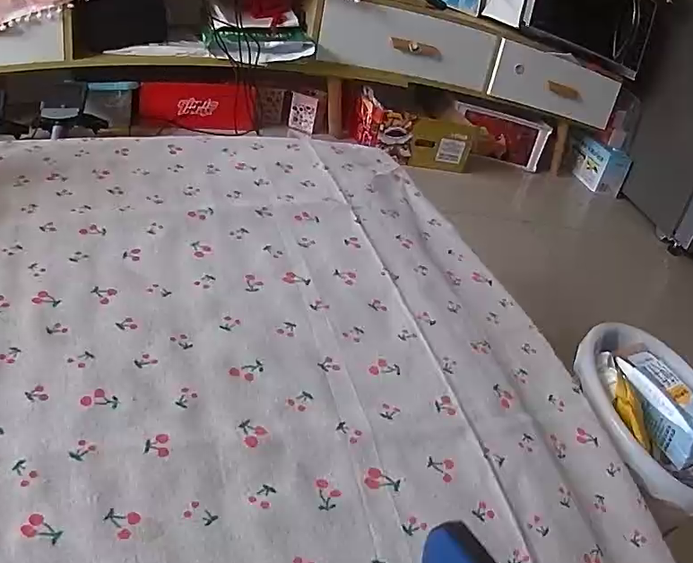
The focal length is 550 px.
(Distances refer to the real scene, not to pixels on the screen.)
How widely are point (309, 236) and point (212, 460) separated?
0.671 ft

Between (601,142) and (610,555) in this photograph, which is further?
(601,142)

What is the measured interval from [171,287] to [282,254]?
85 mm

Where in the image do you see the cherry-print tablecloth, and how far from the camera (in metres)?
(125,363), 0.269 metres

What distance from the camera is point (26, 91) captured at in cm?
105.3

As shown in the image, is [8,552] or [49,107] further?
[49,107]

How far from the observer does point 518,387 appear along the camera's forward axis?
0.341 metres

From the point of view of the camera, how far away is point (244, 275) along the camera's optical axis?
1.151ft

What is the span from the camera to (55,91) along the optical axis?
1048 millimetres

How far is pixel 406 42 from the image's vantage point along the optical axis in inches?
49.63

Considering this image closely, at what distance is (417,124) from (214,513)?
123.4cm

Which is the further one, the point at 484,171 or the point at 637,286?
the point at 484,171

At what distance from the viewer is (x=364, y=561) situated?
0.714 feet

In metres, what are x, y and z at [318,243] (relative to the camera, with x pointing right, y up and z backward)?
(-0.020, 0.027, -0.399)

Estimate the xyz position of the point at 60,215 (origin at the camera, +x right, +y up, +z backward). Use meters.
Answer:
(-0.201, 0.053, -0.358)

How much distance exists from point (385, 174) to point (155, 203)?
231 millimetres

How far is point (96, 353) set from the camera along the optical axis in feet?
0.883

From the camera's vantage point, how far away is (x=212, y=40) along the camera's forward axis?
1.106 m
